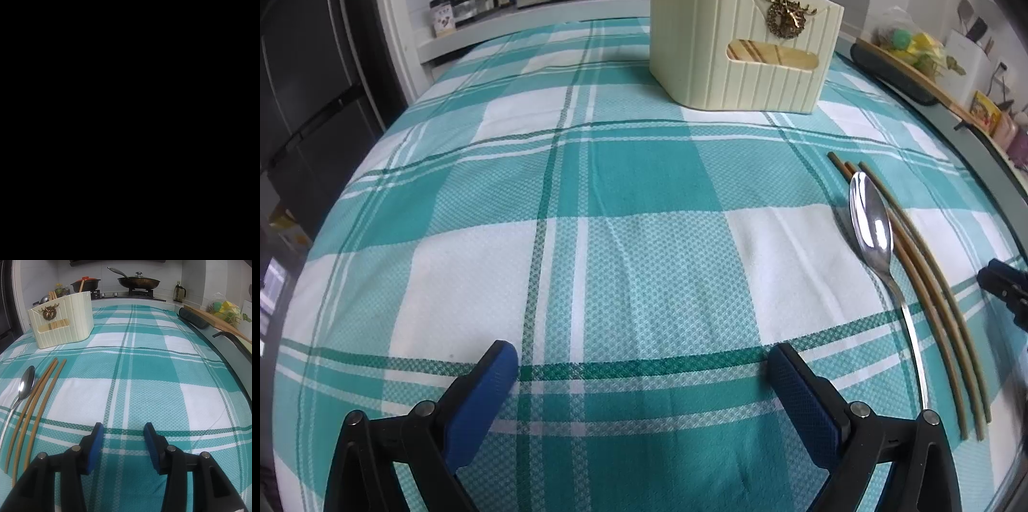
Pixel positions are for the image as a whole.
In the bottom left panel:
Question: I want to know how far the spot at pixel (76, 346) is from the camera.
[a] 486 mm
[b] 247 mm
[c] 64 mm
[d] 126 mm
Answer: [b] 247 mm

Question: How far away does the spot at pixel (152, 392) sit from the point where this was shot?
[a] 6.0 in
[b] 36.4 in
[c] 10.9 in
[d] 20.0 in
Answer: [a] 6.0 in

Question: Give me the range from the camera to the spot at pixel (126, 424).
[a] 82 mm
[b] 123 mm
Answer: [b] 123 mm

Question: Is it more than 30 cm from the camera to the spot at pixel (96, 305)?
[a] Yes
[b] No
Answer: [a] Yes

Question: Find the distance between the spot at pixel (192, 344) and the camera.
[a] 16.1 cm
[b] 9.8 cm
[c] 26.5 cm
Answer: [c] 26.5 cm

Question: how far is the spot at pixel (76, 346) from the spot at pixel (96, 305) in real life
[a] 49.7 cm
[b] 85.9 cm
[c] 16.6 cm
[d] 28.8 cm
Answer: [a] 49.7 cm

